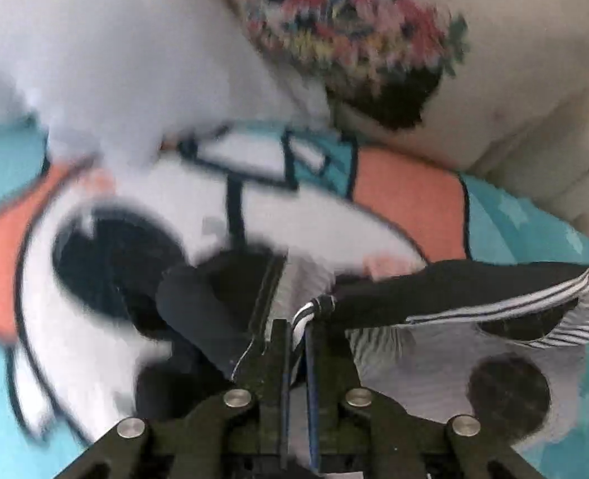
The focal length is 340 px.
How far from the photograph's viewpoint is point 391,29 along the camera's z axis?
18.0 centimetres

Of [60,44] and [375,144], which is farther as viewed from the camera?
[375,144]

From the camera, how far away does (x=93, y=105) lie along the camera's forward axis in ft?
0.67

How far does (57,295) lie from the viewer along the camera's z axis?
0.594ft

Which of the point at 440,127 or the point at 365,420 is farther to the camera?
the point at 440,127

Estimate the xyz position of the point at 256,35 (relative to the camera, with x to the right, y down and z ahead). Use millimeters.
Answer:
(-30, -156, 229)

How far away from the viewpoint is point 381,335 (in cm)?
16.0

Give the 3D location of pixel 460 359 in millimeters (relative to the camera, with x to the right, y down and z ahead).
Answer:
(97, 70, 175)

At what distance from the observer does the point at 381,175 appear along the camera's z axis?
0.31m

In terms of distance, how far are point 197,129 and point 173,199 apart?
6.8cm

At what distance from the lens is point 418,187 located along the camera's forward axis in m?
0.32

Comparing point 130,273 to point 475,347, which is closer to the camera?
point 475,347

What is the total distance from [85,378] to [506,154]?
18.29 inches

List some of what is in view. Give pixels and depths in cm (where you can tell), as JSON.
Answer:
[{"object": "pants", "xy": [457, 298]}, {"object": "white plush pillow", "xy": [49, 32], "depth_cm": 14.9}, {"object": "cream embroidered pillow", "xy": [410, 3], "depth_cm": 15.8}]

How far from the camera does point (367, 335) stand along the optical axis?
6.22 inches

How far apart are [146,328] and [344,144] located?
0.24 metres

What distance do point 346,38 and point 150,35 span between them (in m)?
0.13

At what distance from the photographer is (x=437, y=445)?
0.06m
